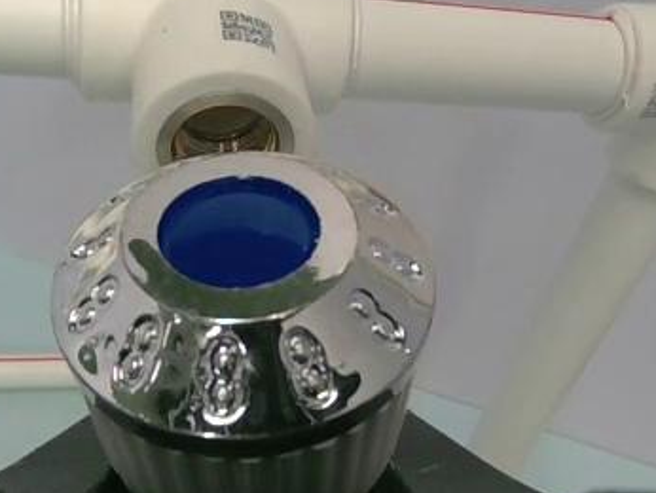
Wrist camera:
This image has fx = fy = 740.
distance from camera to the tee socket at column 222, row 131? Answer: It's about 15.0 cm away.
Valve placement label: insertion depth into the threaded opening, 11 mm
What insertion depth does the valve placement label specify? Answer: 11 mm
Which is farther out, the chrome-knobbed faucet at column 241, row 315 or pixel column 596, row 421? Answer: It's pixel column 596, row 421.
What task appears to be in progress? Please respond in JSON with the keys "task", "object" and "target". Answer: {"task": "fitting a valve to a pipe", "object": "chrome-knobbed valve", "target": "threaded opening of the white pipe fitting"}
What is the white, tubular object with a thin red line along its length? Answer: A plastic pipe
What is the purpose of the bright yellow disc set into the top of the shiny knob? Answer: The disc is blue, not yellow; its purpose is not evident.
